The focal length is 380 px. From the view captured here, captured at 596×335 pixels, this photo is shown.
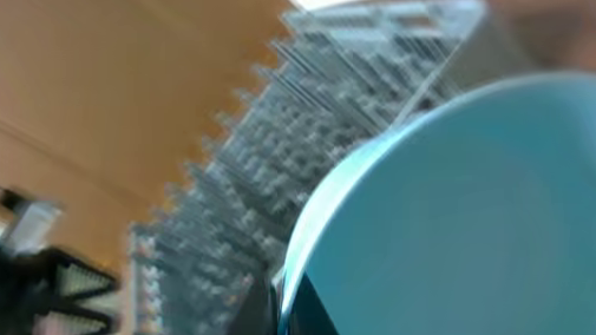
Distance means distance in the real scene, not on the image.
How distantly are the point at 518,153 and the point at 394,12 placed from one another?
0.338 m

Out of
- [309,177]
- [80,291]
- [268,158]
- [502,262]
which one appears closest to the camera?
[502,262]

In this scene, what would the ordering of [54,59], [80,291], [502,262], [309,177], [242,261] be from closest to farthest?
1. [502,262]
2. [80,291]
3. [309,177]
4. [242,261]
5. [54,59]

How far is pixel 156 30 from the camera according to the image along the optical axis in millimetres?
756

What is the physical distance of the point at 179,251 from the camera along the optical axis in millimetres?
629

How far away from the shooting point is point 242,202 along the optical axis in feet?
1.941

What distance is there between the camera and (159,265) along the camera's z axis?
59.4cm

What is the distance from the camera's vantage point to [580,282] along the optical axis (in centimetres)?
12.3

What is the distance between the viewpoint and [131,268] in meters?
0.581

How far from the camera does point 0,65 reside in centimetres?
67.7

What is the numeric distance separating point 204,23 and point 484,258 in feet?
2.570

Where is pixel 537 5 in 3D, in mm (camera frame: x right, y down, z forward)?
(244, -166, 403)

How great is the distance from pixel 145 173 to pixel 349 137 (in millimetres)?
522

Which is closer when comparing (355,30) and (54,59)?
(355,30)

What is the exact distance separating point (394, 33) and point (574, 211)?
14.35 inches

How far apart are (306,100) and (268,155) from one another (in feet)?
0.336

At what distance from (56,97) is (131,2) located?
0.782ft

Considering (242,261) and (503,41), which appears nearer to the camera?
(503,41)

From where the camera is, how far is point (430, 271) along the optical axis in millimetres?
123

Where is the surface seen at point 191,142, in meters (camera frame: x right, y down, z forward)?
(-0.234, -0.056, 0.828)

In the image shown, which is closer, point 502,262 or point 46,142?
point 502,262

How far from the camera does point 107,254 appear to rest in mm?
833

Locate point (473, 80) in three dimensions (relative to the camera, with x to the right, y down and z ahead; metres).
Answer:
(0.138, -0.068, 0.309)
